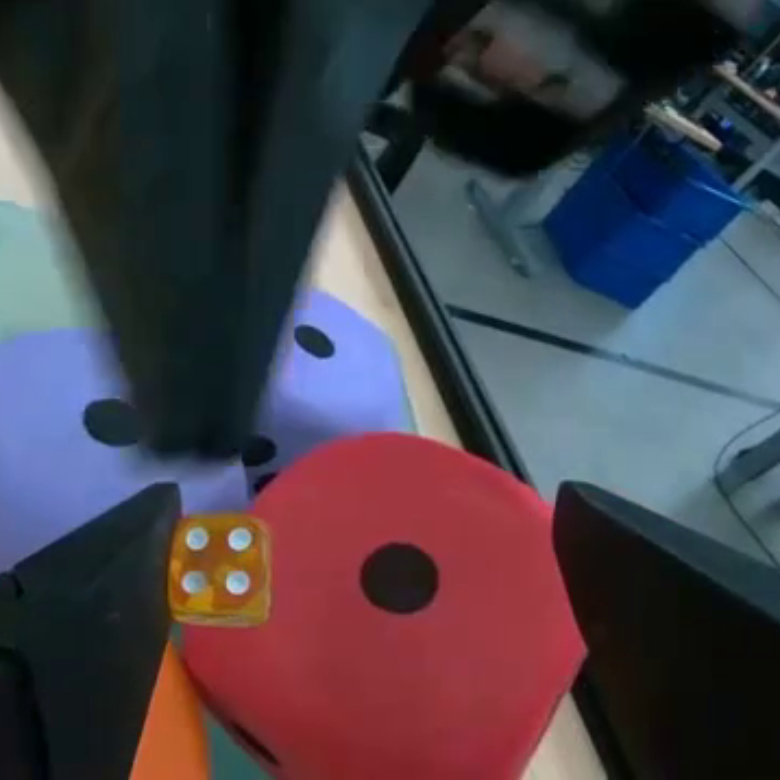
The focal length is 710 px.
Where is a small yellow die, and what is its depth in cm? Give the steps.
Pixel: (218, 574)
Edge pixels: (220, 515), (220, 626)
Size in pixels = 626 - 515 = 111 px
Actual size ≈ 1.6 cm
Depth = focal length · actual size / size in pixels = 710 · 1.6 / 111 = 10.2 cm
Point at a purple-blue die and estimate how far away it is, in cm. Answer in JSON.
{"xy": [11, 465], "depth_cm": 17.7}
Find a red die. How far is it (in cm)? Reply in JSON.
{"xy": [404, 595], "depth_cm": 16.1}
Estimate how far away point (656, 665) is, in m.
0.080
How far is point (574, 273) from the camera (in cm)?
311.6
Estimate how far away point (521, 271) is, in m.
2.908
